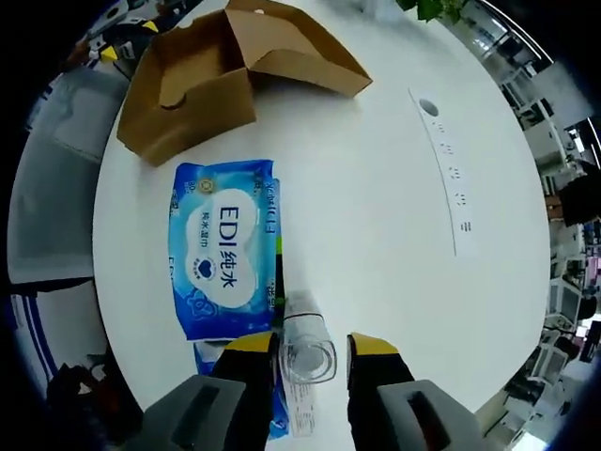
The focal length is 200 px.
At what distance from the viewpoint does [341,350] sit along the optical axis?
0.675 feet

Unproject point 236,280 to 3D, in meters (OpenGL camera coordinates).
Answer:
(-0.067, -0.036, -0.170)

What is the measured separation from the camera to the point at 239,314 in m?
0.169

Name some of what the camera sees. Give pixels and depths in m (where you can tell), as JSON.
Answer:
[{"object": "small clear bottle", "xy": [305, 347]}, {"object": "blue wipes pack", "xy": [223, 246], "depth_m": 0.170}]

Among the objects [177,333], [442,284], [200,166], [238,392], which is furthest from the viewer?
[442,284]

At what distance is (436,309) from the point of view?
22.1 cm

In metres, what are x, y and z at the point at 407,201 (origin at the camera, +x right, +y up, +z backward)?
(0.122, 0.049, -0.225)

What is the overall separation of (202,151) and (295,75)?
143mm

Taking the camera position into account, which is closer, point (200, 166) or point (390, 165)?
point (200, 166)

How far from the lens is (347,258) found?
0.699 feet

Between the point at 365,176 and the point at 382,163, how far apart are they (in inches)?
1.26

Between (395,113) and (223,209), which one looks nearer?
(223,209)

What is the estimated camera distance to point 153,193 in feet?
0.639

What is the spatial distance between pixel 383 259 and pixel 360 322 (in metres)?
0.077

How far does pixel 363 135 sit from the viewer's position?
0.225 metres

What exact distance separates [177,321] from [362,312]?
222 millimetres

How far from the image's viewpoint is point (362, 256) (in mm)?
215

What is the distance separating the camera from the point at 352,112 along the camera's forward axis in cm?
22.7
